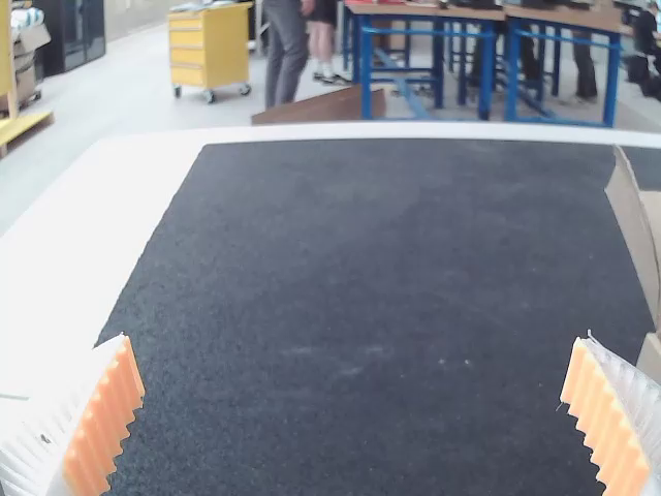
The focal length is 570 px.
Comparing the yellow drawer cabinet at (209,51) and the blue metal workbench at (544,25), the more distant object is the yellow drawer cabinet.
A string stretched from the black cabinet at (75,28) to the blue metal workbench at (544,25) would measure 233.4 inches.
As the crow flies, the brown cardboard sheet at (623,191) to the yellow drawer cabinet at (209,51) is 203.9 inches.
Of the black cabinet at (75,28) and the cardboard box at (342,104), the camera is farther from the black cabinet.
